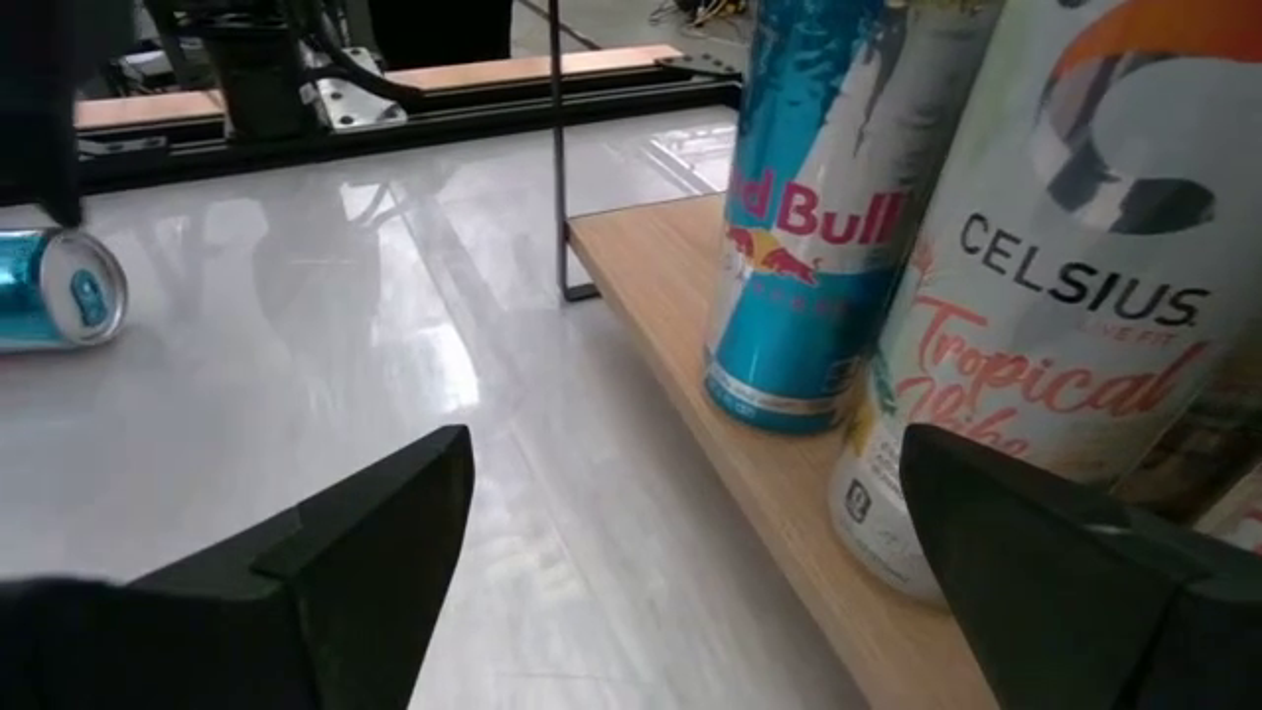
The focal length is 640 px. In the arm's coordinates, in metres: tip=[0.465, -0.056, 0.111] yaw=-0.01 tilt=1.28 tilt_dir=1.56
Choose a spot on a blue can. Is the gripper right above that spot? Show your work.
Blue can: at (64, 283)
Where the gripper would land: below the picture
Offset right in the picture ≈ -0.252 m
Offset up in the picture ≈ 0.154 m
Picture right, in the arm's axes = (cos(yaw), sin(yaw)) = (cos(-0.01), sin(-0.01)) = (1.000, -0.010)
Picture up, in the arm's axes = (-sin(yaw), cos(yaw)) = (0.010, 1.000)
Move = offset right * picture right + offset up * picture up = -0.252 * (1.000, -0.010) + 0.154 * (0.010, 1.000) = (-0.250, 0.157) m
New position = tip + move = (0.465, -0.056) + (-0.250, 0.157) = (0.215, 0.101) m
Length of the move = sqrt((-0.250)^2 + 0.157^2) = 0.295 m
Lined up (within 0.02 m)? 0.295 >= 0.02, so no
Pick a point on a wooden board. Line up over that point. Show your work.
Wooden board: at (645, 247)
Where the gripper would land: below the picture
Offset right in the picture ≈ -0.003 m
Offset up in the picture ≈ 0.185 m
Picture right, in the arm's axes = (cos(yaw), sin(yaw)) = (cos(-0.01), sin(-0.01)) = (1.000, -0.010)
Picture up, in the arm's axes = (-sin(yaw), cos(yaw)) = (0.010, 1.000)
Move = offset right * picture right + offset up * picture up = -0.003 * (1.000, -0.010) + 0.185 * (0.010, 1.000) = (-0.001, 0.185) m
New position = tip + move = (0.465, -0.056) + (-0.001, 0.185) = (0.464, 0.129) m
Length of the move = sqrt((-0.001)^2 + 0.185^2) = 0.185 m
Lined up before the move (within 0.02 m)? 0.185 >= 0.02, so no
